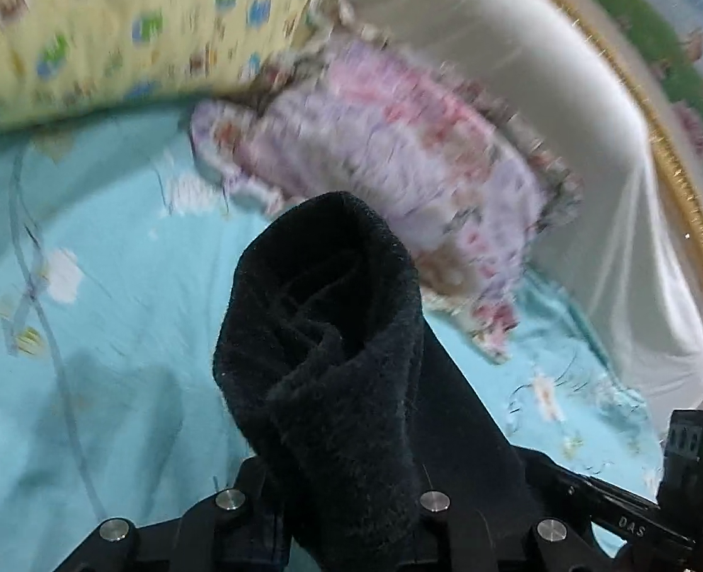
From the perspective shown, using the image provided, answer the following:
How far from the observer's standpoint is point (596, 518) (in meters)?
0.18

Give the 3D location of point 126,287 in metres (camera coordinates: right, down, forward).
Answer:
(-0.132, -0.002, 0.201)

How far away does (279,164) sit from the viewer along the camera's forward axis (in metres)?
0.35

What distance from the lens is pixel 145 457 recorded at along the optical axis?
0.509 feet

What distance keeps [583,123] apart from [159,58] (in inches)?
19.76

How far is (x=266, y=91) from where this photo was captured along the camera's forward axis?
1.184 ft

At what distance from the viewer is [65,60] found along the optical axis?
150mm

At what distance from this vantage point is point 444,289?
44.7cm

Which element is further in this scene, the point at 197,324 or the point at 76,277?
the point at 197,324

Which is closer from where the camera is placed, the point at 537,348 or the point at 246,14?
the point at 246,14

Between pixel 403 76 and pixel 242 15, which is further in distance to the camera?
pixel 403 76

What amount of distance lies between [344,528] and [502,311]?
0.49 metres

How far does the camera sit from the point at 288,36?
0.35 metres

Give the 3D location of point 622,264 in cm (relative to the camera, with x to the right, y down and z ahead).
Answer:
(47.1, -5.0, 55.2)

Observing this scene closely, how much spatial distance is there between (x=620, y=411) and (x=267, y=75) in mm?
852

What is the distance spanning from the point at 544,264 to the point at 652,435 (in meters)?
0.63

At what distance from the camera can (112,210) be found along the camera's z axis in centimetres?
21.8
